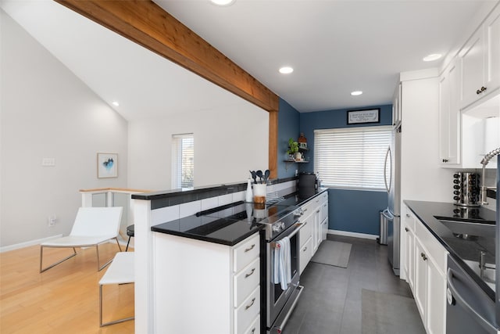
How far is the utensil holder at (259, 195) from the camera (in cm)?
249.2
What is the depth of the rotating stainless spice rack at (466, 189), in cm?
232.2
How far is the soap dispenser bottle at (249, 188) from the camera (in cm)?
257.8
